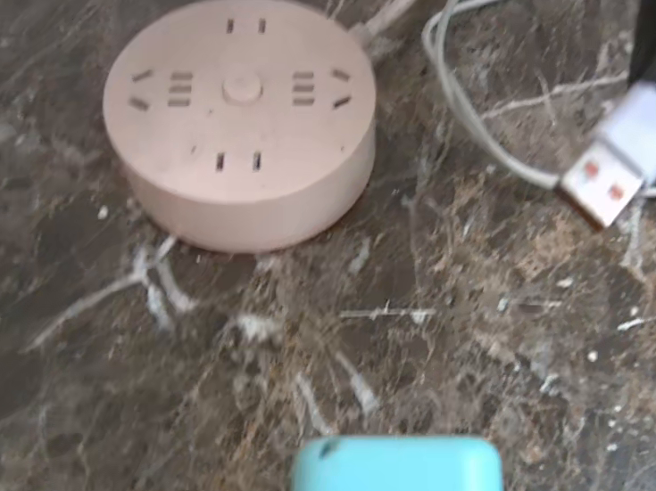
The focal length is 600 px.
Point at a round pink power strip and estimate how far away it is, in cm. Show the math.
Position in the image: (240, 91)
Edge pixels: (105, 123), (372, 123)
Size in the image = 372 − 105 = 267 px
Actual size ≈ 9.5 cm
Distance from the camera = focal length × actual size ÷ size in the image = 600 × 9.5 ÷ 267 = 21.3 cm
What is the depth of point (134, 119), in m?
0.21
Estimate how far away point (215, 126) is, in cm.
21.6
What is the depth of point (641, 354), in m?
0.22
